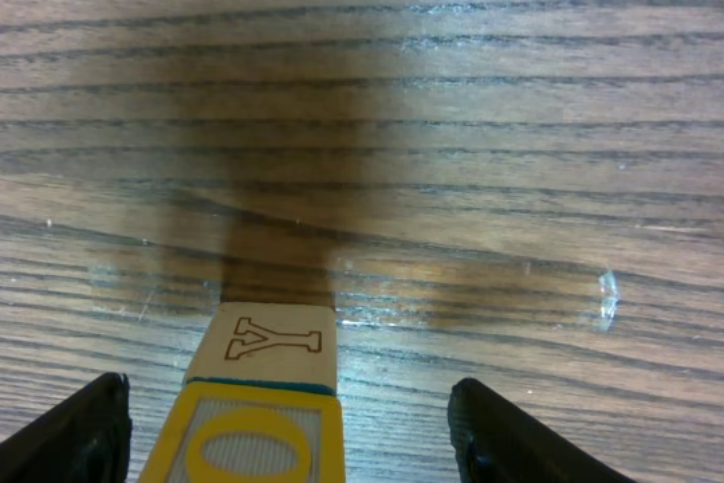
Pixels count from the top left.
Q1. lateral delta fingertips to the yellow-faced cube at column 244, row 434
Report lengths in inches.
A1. left: 0.4 inches

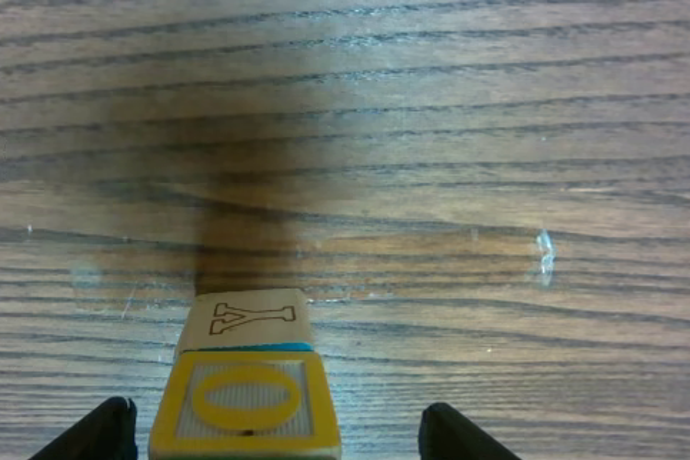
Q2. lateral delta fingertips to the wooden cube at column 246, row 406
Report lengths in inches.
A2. left: 0.3 inches

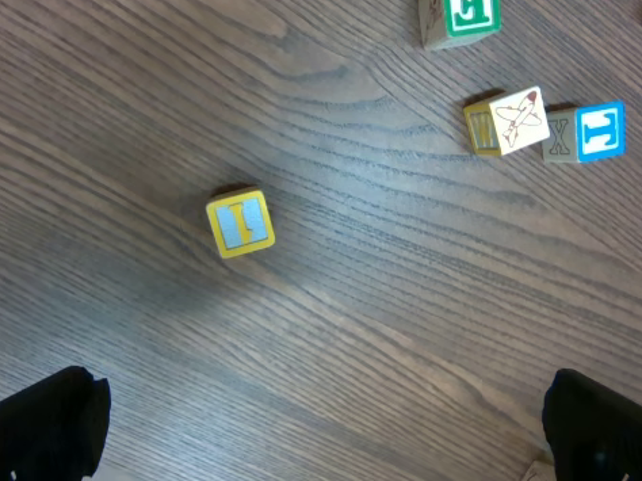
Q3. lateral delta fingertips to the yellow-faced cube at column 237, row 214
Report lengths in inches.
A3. left: 1.5 inches

